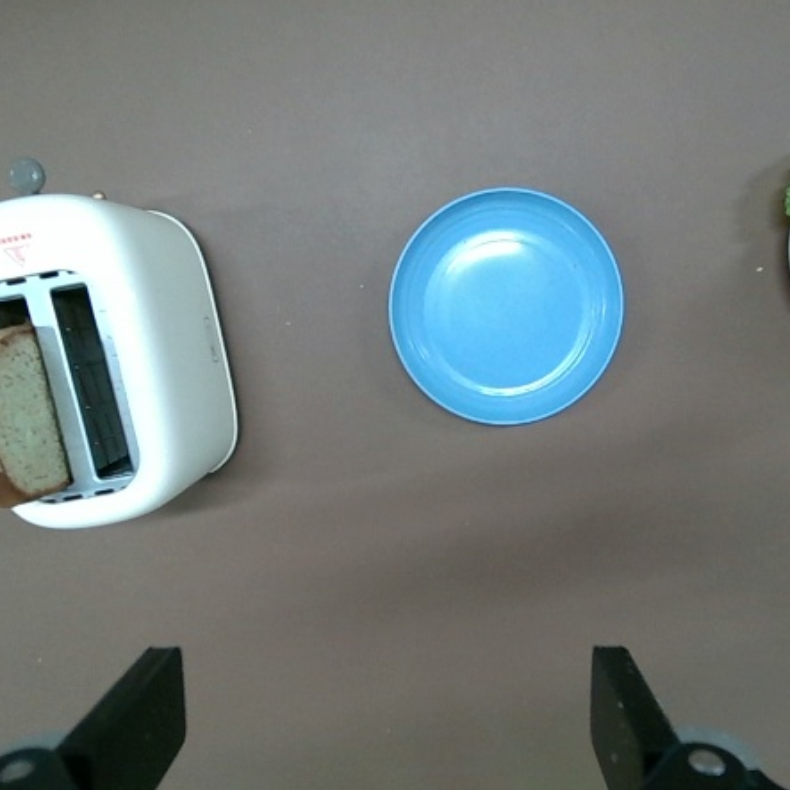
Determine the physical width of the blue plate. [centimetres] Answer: About 19.9 centimetres across.
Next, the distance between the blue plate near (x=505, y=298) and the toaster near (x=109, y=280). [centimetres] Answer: Around 31.4 centimetres.
